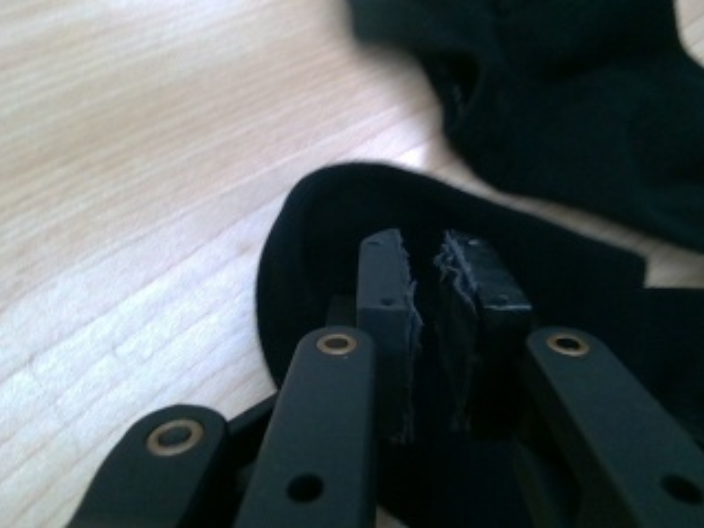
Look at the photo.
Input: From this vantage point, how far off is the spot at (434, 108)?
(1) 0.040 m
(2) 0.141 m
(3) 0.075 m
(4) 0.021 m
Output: 2
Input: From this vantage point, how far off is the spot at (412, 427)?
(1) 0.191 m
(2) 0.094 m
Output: 2
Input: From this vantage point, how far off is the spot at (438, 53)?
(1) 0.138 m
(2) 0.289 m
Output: 1
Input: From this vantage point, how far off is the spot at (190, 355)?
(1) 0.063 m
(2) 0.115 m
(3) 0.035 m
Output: 2
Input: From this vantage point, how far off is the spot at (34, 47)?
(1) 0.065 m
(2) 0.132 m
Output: 2
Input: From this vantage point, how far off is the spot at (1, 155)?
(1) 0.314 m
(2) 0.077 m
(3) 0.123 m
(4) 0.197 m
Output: 3
